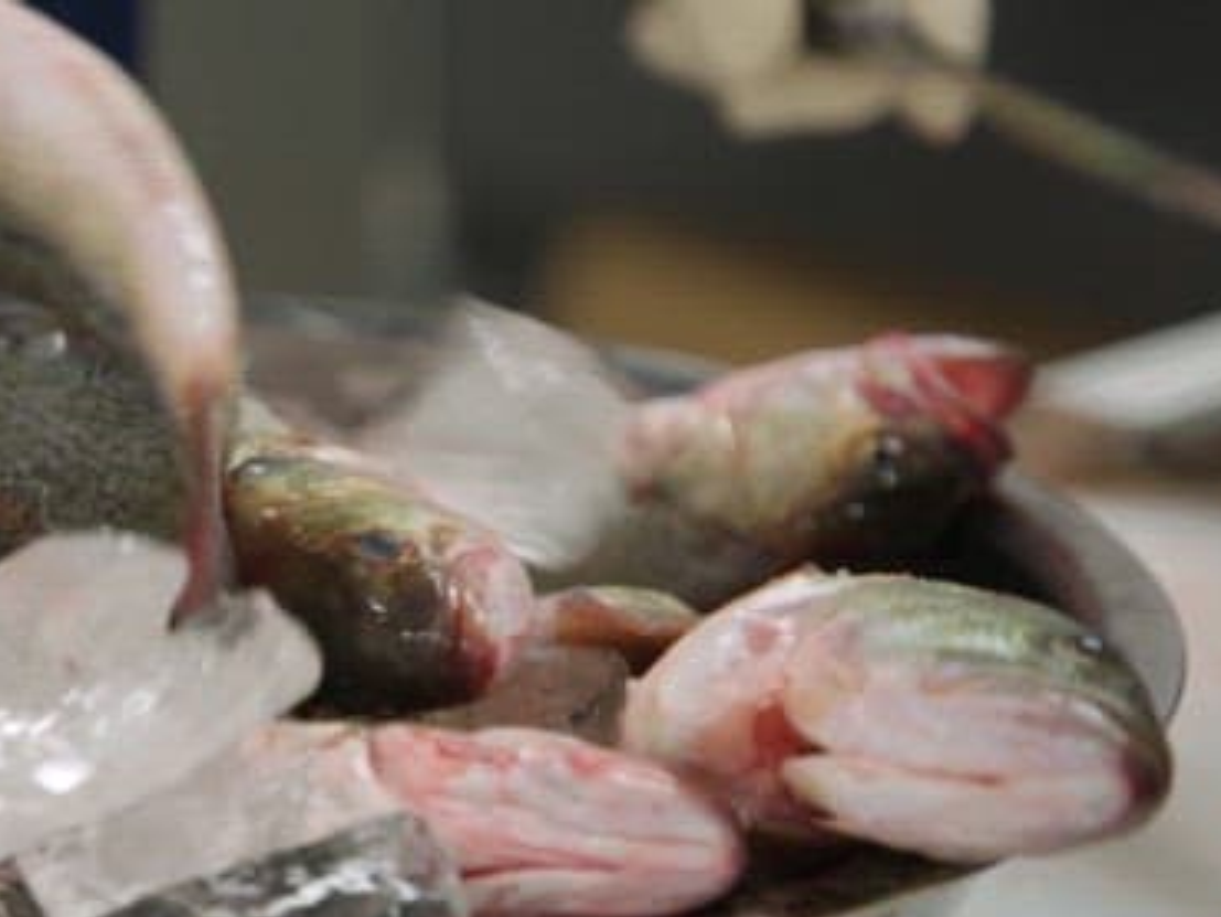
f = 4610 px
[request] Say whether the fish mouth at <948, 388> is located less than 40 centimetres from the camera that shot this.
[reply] No
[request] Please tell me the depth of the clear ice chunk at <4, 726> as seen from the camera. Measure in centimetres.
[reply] ~88.6 centimetres
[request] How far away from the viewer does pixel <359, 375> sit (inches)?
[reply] ~48.1 inches
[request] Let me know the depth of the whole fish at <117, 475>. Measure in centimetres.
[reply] ~99.7 centimetres
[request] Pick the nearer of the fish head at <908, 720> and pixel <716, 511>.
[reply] The fish head at <908, 720>
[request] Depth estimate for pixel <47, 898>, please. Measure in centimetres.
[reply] ~86.0 centimetres
